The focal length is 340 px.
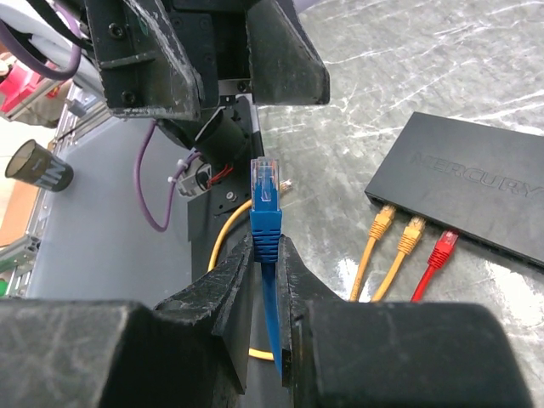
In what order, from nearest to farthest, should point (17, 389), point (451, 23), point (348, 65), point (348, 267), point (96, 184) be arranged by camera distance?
point (17, 389)
point (348, 267)
point (451, 23)
point (348, 65)
point (96, 184)

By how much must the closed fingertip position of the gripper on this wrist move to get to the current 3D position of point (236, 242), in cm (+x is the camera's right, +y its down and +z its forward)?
(-4.4, 3.0, 25.1)

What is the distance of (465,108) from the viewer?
1.108 ft

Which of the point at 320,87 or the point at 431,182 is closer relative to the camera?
the point at 320,87

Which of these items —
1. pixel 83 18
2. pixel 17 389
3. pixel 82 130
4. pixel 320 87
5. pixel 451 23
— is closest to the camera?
pixel 17 389

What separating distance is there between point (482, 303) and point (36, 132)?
1.696m

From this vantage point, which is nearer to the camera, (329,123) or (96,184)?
(329,123)

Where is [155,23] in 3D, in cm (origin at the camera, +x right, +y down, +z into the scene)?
(-4.5, -6.6, 12.3)

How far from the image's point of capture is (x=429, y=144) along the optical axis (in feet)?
1.022

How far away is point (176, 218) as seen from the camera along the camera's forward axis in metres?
0.479

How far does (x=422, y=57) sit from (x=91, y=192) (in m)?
0.606

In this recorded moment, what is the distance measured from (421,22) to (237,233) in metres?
0.353

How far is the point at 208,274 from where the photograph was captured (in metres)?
0.098

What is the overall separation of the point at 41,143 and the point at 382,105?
4.640 ft

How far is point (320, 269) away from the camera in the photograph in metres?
0.336

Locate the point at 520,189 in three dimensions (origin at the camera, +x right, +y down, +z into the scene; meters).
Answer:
(0.188, -0.009, 0.256)

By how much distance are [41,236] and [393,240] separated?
0.682 m

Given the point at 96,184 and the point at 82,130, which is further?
the point at 82,130

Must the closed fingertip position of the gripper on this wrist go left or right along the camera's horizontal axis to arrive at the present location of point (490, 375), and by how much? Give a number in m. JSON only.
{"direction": "right", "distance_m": 0.024}

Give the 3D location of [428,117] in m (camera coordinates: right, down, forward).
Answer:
(0.147, -0.082, 0.325)

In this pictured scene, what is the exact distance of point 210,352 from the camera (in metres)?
0.058

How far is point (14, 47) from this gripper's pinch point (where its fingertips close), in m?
0.191

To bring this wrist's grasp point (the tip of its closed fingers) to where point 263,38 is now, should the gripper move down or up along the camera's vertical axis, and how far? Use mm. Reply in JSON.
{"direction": "up", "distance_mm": 101}

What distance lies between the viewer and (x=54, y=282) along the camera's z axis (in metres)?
0.565

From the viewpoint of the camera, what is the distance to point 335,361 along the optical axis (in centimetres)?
3.0

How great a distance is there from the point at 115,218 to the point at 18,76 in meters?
0.997

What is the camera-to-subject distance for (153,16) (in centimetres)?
12.4
